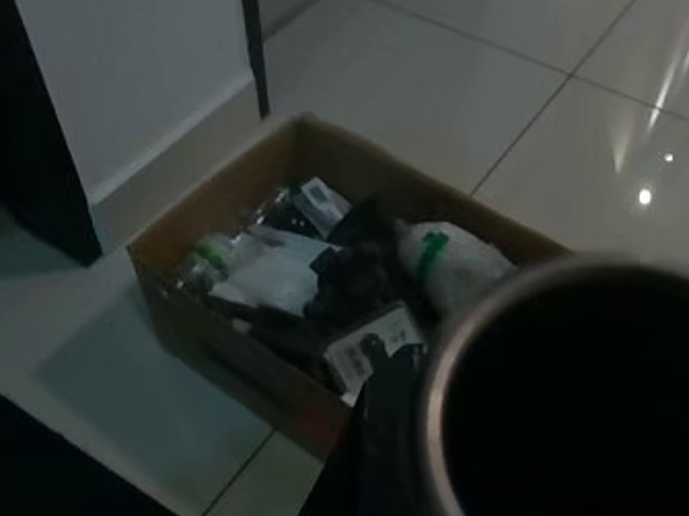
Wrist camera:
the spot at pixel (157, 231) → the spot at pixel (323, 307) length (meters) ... 0.171
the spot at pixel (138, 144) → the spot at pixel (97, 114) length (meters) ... 0.070
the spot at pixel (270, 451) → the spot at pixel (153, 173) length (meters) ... 0.352
